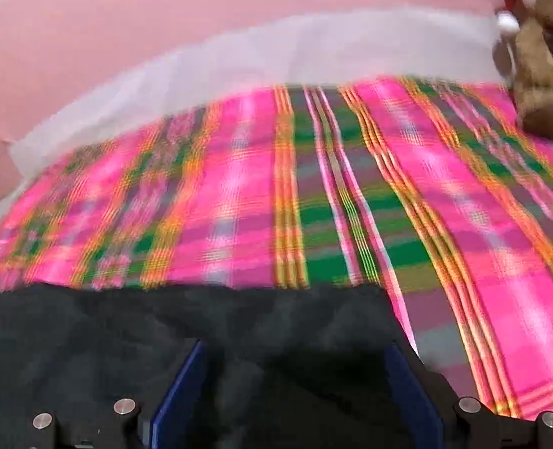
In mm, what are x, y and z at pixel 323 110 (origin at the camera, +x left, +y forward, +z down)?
(-84, 536, -213)

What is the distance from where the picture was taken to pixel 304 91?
613 mm

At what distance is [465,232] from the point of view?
261mm

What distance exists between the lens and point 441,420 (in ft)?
0.183

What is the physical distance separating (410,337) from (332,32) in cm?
60.3

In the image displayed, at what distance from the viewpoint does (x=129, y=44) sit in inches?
21.93

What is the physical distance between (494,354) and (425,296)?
0.074 m

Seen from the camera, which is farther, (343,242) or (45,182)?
(45,182)

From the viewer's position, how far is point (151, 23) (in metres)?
0.532

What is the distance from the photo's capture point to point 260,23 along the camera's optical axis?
54.3cm

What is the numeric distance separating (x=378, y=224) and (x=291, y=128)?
264 millimetres

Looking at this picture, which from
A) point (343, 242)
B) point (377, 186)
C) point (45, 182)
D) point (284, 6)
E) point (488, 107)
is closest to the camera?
point (343, 242)

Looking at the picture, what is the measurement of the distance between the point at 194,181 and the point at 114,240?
141 mm

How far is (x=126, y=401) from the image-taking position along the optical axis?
0.216 feet

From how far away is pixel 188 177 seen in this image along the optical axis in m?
0.444

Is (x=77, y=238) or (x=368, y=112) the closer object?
(x=77, y=238)

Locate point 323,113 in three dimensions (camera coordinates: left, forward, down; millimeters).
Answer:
(-81, 523, -201)
